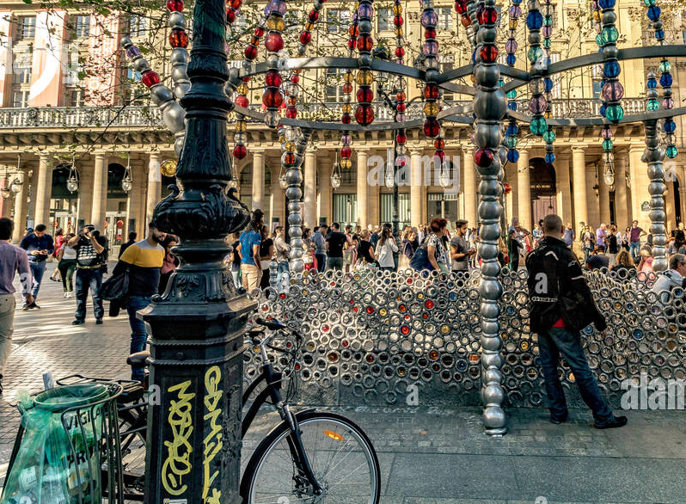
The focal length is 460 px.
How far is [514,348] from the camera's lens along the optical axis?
4841 millimetres

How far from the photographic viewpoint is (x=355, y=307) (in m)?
5.36

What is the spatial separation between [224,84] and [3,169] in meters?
41.4

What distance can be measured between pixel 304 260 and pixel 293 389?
4.95 m

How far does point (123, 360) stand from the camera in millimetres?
7862

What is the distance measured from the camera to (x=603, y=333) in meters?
4.67

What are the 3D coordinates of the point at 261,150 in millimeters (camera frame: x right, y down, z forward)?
(-5144, -6881, 31333)

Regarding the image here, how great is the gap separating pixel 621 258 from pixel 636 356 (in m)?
3.74

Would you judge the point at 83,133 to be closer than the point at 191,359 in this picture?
No

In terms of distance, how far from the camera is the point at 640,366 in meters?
4.65

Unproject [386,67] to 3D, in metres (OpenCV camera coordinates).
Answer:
(0.46, -1.87, 4.47)

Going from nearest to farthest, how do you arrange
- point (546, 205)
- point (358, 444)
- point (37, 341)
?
1. point (358, 444)
2. point (37, 341)
3. point (546, 205)

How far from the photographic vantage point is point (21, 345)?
937 centimetres

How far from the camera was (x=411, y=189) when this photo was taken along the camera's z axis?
31.4 m

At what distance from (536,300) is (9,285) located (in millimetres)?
6584

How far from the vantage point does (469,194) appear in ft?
94.1

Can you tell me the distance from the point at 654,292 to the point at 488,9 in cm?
354

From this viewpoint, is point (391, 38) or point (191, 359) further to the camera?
point (391, 38)

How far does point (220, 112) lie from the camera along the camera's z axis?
7.95ft

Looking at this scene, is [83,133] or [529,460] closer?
[529,460]

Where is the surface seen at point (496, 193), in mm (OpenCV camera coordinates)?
(1609, -607, 4519)

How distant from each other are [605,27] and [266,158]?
3217 centimetres

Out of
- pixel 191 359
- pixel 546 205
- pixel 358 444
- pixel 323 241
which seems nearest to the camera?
pixel 191 359
